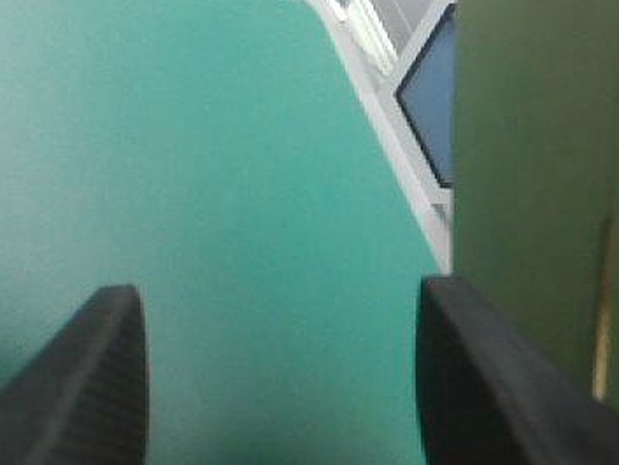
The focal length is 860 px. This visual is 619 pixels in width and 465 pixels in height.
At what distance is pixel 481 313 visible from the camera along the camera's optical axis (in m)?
0.105

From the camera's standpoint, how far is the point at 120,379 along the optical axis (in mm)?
104

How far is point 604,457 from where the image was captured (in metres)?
0.078

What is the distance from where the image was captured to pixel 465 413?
3.88 inches

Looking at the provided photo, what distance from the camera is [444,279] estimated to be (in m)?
0.117

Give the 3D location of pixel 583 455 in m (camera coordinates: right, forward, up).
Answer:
(0.023, 0.079, -0.019)

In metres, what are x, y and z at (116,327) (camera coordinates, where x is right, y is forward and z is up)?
(-0.023, 0.104, -0.011)

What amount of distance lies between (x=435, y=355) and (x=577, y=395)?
2.3cm

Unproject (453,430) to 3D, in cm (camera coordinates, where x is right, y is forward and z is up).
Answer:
(1.6, 10.5, -2.2)

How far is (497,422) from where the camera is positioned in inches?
3.46

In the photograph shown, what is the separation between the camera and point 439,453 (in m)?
0.113

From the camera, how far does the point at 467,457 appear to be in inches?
3.95

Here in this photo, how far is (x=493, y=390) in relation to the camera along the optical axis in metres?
0.090
